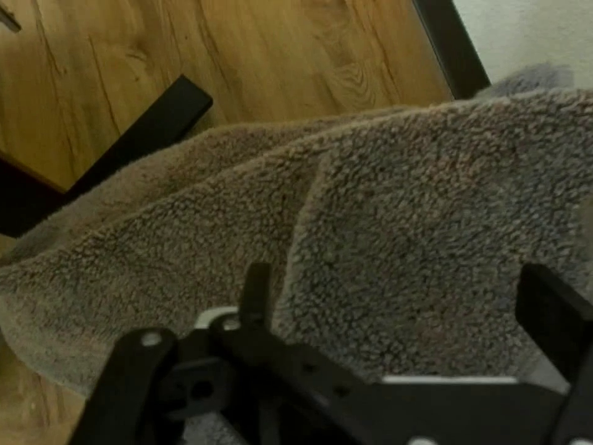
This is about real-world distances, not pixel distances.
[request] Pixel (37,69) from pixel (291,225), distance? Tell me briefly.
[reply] Pixel (37,69) and pixel (291,225) are 81.2 centimetres apart.
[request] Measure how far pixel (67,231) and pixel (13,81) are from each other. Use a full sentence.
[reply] In the real scene, pixel (67,231) and pixel (13,81) are separated by 70.3 centimetres, point to point.
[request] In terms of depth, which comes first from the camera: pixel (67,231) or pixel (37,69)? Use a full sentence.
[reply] In this photo, of pixel (67,231) and pixel (37,69), the one closer to the camera is pixel (67,231).
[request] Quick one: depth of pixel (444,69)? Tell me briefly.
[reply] The depth at pixel (444,69) is 85.2 centimetres.
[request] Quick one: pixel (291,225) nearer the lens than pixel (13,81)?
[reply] yes
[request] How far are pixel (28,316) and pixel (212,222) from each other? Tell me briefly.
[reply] Straight-line distance, pixel (28,316) to pixel (212,222): 11.8 centimetres.
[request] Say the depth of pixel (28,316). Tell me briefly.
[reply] The depth of pixel (28,316) is 24.5 centimetres.
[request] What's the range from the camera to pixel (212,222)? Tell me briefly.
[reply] Looking through the camera, pixel (212,222) is about 21.4 centimetres away.
